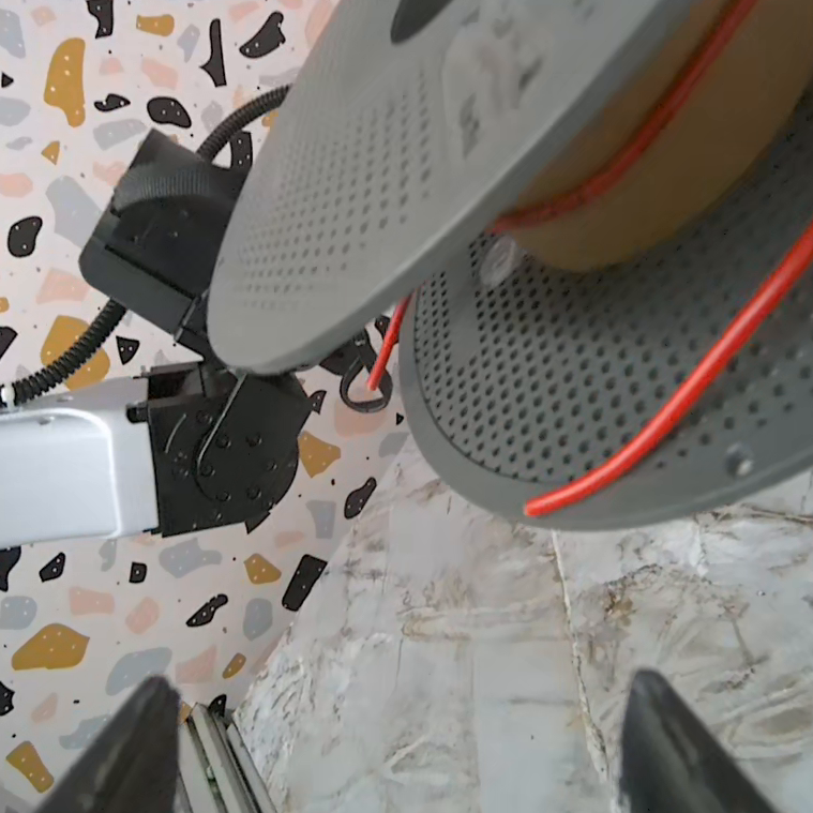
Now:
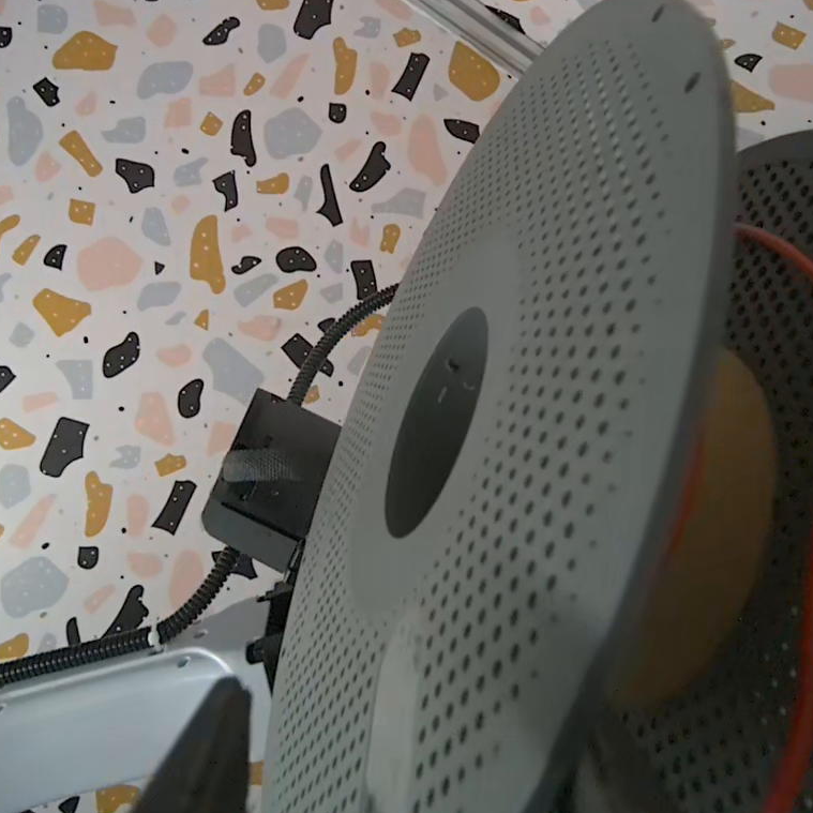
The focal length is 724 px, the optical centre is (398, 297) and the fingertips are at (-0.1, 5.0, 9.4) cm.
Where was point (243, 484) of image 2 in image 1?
[142, 208]
